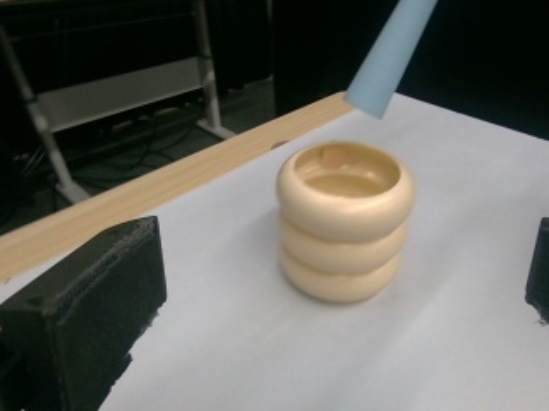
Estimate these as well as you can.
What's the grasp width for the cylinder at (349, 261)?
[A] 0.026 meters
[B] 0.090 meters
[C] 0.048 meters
B
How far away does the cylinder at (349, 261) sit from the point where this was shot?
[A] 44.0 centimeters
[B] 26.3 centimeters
B
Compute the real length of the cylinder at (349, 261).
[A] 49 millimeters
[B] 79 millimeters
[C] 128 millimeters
C
